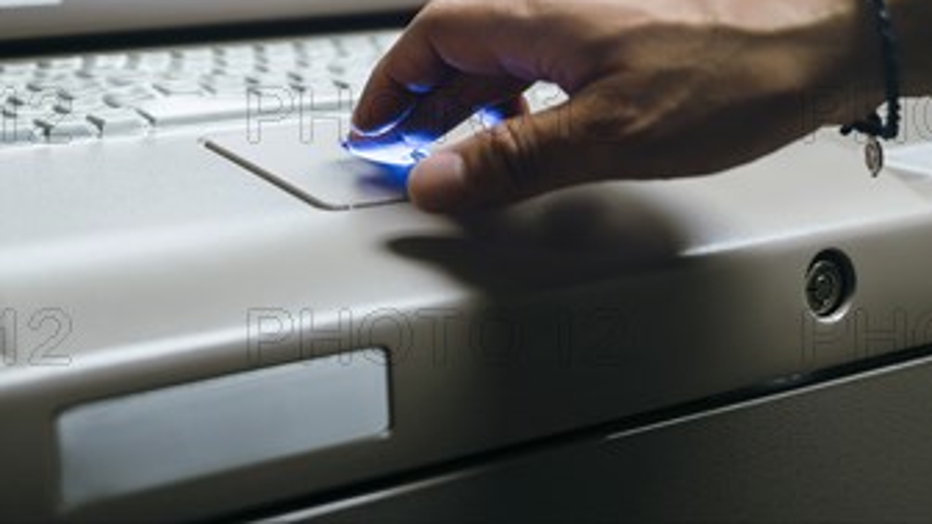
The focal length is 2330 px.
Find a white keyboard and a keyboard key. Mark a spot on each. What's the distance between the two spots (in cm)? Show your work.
White keyboard: pixel (115, 92), depth ≈ 97.5 cm
Keyboard key: pixel (195, 109), depth ≈ 95.2 cm
Offset across the image ≈ 3.7 cm
Depth offset = 97.5 - 95.2 = 2.3 cm
Distance = √(offset across the image² + depth offset²) = √(3.7² + 2.3²) = 4.4 cm
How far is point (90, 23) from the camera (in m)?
1.058
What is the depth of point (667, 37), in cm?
87.2
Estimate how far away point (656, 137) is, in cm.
86.1
